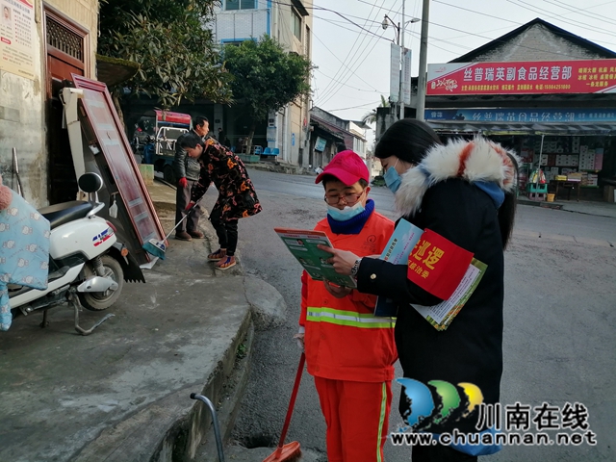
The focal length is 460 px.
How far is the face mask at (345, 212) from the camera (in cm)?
173.0
